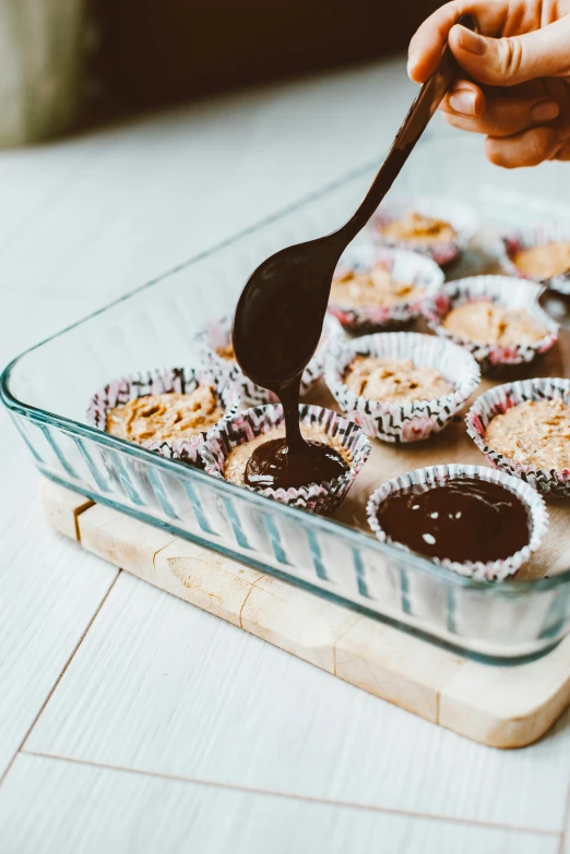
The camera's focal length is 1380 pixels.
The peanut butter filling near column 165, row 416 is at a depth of 24 inches.
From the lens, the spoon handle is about 22 inches away.
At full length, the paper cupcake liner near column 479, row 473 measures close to 3 inches.
